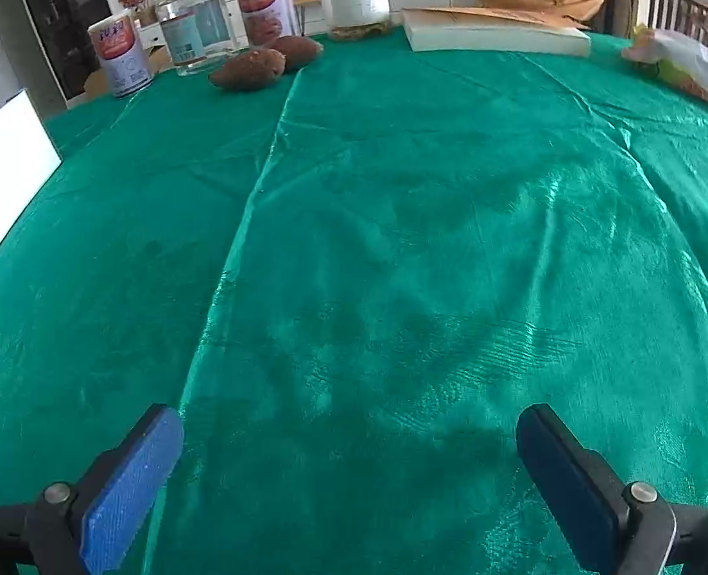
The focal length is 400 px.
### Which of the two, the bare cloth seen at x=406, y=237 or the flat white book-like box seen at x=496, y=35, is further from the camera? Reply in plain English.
The flat white book-like box is further.

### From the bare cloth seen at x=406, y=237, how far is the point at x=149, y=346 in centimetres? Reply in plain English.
They're about 12.6 centimetres apart.

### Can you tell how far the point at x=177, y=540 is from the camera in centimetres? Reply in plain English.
Depth: 10.2 centimetres.

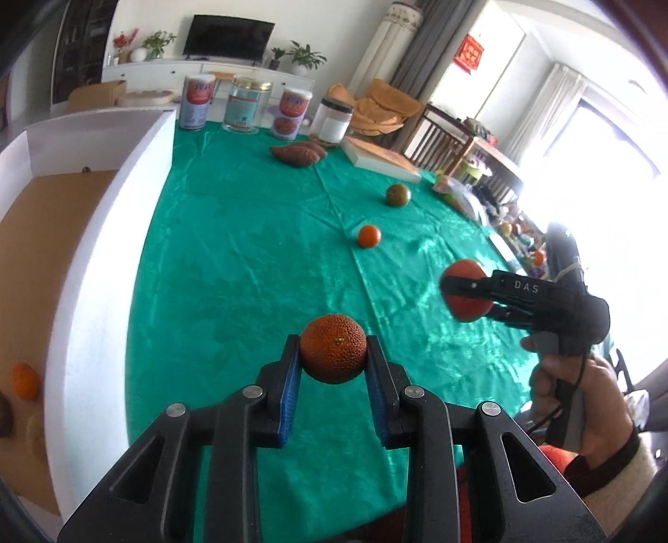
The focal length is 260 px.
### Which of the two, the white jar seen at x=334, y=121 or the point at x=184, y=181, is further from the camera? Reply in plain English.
The white jar seen at x=334, y=121 is further.

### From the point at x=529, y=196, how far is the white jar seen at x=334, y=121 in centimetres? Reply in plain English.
They're about 313.1 centimetres apart.

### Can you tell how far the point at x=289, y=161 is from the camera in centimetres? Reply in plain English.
Depth: 44.1 centimetres.

